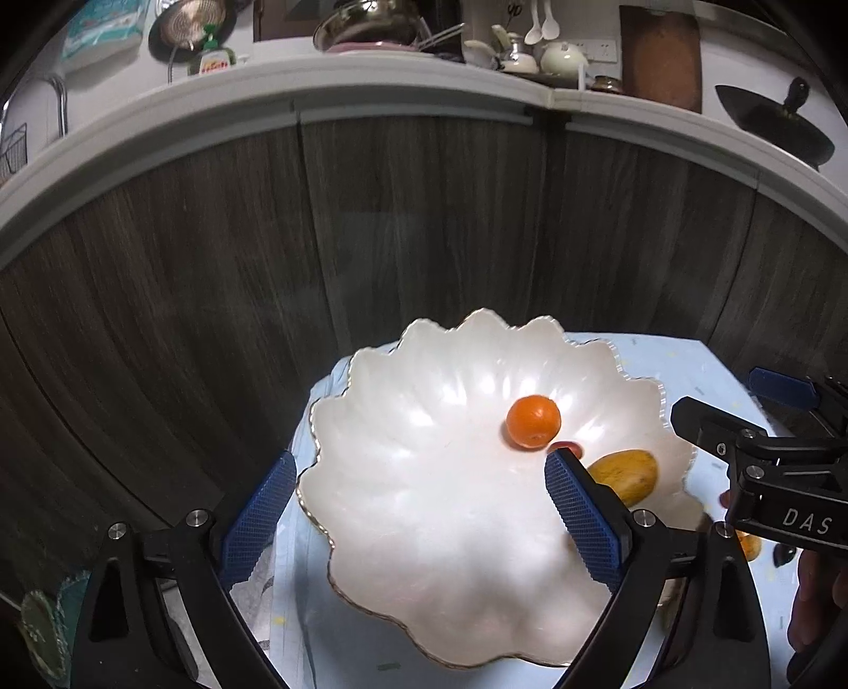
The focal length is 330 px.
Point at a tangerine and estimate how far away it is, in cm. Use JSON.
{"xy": [534, 420], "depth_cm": 23.9}
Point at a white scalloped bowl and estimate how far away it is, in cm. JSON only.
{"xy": [443, 527], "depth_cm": 21.4}
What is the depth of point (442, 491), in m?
0.24
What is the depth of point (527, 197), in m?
0.52
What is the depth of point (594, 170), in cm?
42.7
